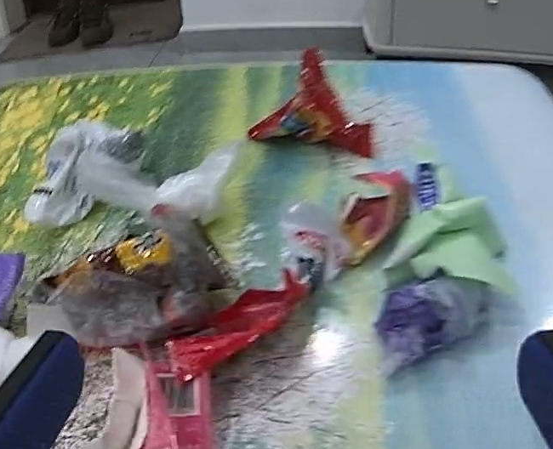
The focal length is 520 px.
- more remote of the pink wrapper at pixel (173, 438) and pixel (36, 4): pixel (36, 4)
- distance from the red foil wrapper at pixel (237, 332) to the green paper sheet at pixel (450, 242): 11.6 centimetres
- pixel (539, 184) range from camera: 33.4 centimetres
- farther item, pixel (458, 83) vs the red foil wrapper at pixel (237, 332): pixel (458, 83)
